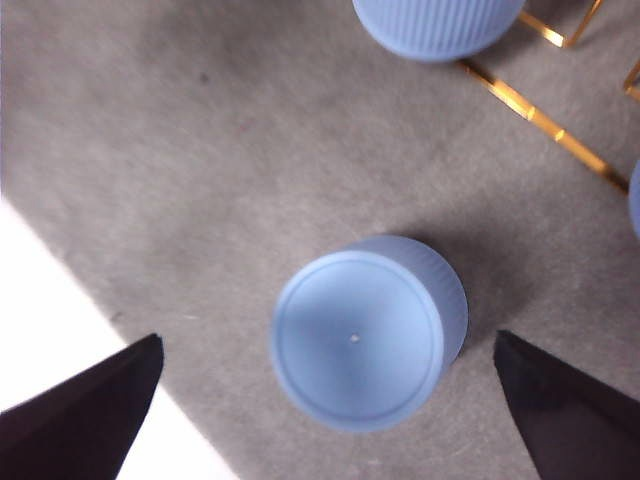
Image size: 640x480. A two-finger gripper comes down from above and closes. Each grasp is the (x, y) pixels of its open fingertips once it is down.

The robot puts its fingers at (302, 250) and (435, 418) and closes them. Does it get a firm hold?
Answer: Yes

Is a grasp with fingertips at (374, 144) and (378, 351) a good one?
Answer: No

